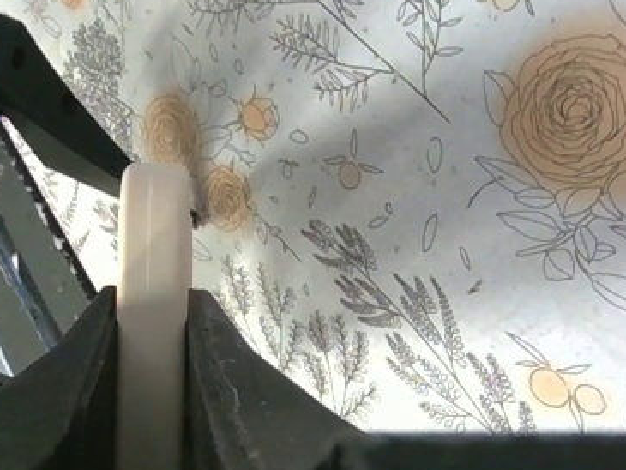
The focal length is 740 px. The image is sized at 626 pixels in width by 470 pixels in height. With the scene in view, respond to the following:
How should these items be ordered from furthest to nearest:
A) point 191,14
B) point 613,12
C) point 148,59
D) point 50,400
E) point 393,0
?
point 148,59 > point 191,14 > point 393,0 > point 613,12 > point 50,400

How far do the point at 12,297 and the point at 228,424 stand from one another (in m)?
0.407

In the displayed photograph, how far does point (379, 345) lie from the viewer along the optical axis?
0.871 feet

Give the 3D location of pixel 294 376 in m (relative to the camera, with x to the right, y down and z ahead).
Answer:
(-0.009, 0.055, 0.296)

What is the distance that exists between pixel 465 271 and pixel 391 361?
1.74 inches

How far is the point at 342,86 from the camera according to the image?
0.843ft

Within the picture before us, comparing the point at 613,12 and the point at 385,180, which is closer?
the point at 613,12

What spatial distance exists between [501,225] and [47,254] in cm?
27.6

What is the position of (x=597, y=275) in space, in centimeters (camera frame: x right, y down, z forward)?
(7.3, 1.0, 21.4)

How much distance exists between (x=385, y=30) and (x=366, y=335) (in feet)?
0.339

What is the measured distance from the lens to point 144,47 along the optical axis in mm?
322

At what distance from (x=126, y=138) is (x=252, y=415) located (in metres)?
0.278

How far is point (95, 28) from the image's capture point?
0.345 m

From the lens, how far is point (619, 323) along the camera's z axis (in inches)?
8.38

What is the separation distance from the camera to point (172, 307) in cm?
12.3

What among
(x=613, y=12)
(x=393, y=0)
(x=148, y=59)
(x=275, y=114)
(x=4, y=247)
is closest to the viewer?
(x=613, y=12)

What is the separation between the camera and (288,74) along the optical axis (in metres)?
0.271

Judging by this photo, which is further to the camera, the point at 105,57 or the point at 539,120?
the point at 105,57

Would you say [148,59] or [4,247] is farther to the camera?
[4,247]

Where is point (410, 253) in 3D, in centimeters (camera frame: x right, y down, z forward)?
(3.0, 0.6, 25.1)

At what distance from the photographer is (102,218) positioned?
0.367 metres

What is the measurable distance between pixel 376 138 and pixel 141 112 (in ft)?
0.420

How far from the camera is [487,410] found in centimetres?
24.3
